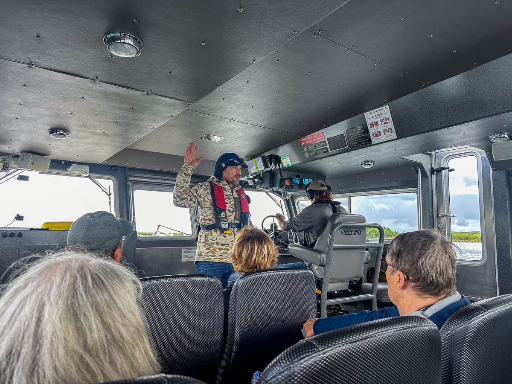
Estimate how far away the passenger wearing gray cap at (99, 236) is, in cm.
172.9
